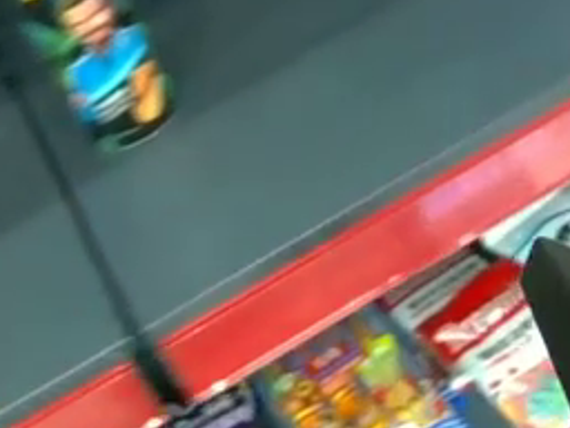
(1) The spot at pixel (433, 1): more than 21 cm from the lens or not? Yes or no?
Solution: yes
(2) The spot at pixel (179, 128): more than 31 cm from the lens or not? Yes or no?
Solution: yes
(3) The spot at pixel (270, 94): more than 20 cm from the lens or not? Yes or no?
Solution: yes
